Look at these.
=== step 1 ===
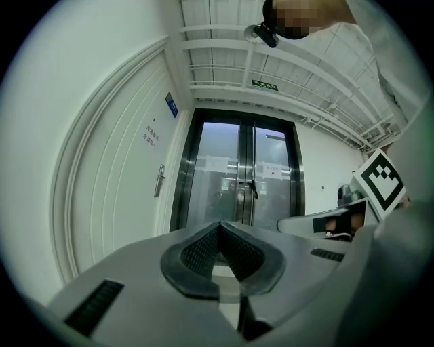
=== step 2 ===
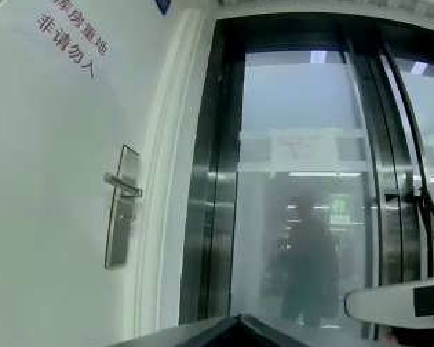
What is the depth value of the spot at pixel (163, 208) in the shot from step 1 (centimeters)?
99
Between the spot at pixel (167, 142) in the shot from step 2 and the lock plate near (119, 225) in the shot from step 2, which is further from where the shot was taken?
spot at pixel (167, 142) in the shot from step 2
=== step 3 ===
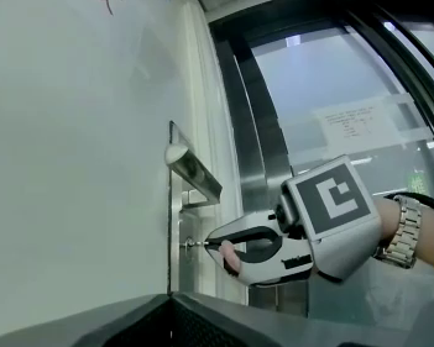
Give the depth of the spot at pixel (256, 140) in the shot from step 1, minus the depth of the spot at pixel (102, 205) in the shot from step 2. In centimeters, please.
106
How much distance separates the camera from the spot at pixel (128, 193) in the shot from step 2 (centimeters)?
56
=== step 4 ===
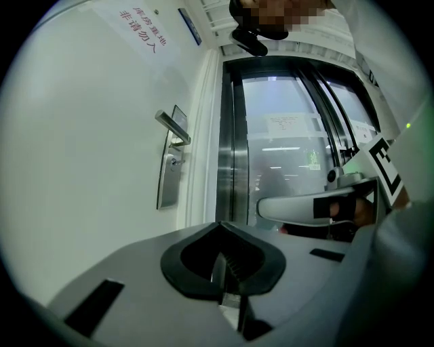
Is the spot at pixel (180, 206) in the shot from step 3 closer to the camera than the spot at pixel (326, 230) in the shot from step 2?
Yes
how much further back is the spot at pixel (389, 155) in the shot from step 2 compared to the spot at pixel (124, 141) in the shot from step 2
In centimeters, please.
23
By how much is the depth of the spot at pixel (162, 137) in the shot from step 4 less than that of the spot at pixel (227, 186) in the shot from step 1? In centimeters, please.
114
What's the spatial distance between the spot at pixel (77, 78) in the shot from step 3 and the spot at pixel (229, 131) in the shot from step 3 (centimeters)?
38
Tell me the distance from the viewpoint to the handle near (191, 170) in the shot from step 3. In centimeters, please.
17
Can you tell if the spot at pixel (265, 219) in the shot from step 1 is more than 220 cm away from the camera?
No
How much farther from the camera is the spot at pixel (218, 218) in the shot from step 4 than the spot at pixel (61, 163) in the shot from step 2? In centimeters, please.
17
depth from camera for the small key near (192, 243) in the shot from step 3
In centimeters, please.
25
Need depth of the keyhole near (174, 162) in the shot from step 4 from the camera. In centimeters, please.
30
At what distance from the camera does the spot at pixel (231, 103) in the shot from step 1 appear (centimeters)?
165
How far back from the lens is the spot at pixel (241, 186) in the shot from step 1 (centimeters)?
137
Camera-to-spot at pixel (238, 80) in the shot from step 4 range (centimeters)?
87
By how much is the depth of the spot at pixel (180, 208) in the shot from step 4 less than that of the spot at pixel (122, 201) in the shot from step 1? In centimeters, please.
20
